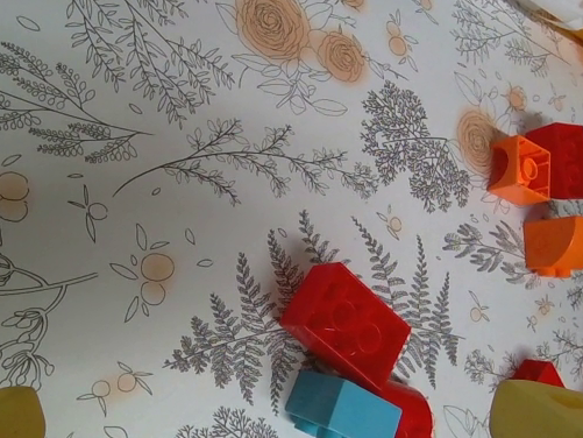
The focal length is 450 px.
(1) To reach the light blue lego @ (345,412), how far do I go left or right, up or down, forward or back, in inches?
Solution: I'd say 1.2 in to the right, 2.3 in down and 2.1 in forward.
